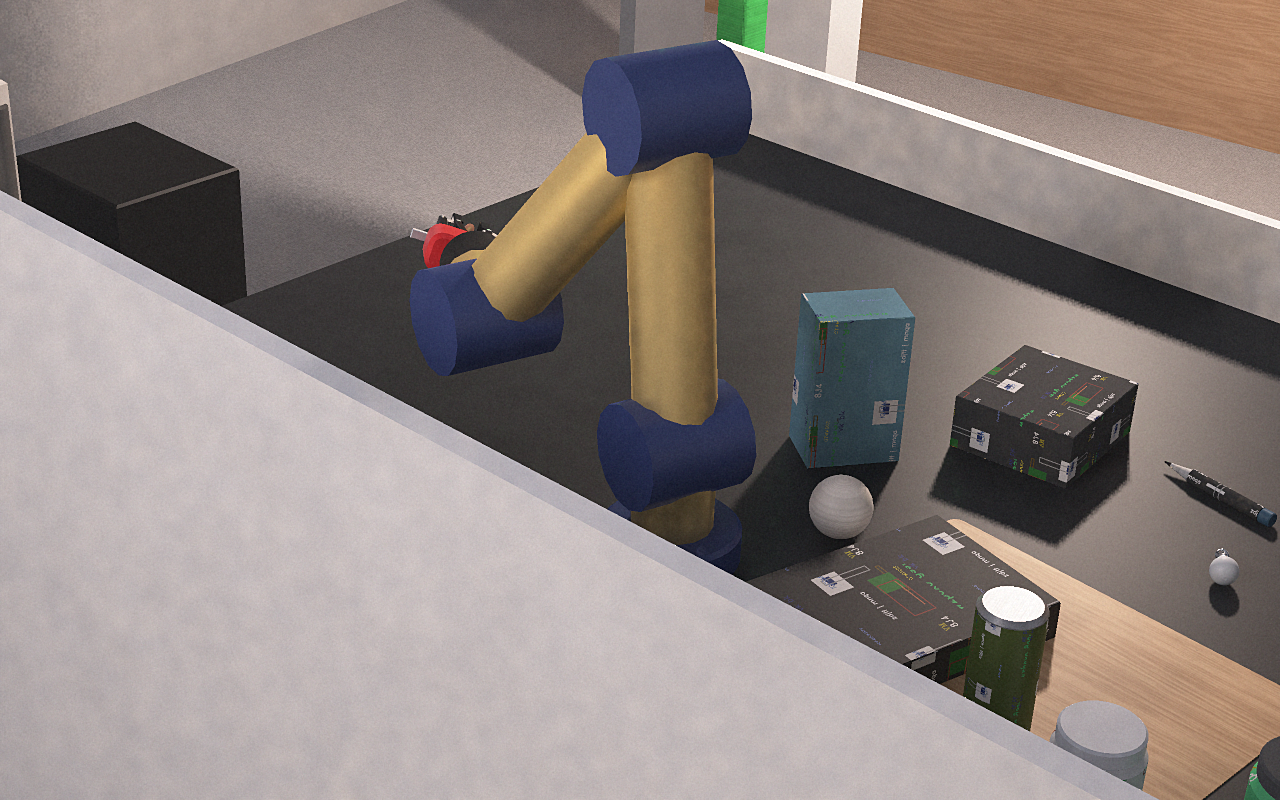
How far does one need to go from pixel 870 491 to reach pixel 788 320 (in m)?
0.351

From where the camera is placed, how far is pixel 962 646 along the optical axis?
1594mm

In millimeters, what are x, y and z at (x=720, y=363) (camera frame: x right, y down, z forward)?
(83, -37, 2064)

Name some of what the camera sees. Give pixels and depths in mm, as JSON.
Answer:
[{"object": "can", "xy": [1007, 653], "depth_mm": 1454}, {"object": "box", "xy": [851, 377], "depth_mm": 1846}]

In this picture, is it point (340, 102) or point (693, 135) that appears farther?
point (340, 102)

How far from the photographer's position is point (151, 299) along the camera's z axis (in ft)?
4.596

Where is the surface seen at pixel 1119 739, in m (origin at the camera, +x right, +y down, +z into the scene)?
(0.326, 0.231, 1.366)

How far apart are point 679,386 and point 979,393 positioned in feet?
1.319

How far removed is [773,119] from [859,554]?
1.025m

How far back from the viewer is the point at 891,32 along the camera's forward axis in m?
5.222

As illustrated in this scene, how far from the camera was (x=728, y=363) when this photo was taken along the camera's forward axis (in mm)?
2065

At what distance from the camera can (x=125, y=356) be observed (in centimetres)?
145.3

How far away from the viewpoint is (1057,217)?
7.700 feet

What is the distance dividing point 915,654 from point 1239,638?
0.982 ft

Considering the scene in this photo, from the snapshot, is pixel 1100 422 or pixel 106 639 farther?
pixel 1100 422

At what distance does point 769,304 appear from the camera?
218.9 centimetres

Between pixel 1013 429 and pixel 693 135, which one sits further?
pixel 1013 429

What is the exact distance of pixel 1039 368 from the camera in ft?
6.437
